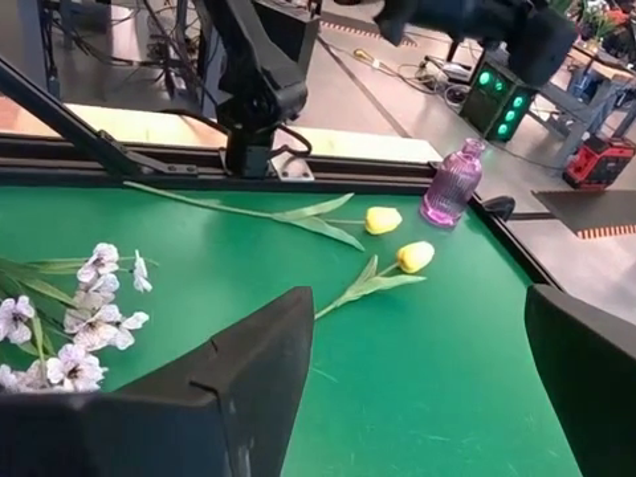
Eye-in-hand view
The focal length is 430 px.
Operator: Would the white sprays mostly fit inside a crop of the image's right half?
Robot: No
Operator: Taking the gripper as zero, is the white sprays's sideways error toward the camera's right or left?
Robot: Left
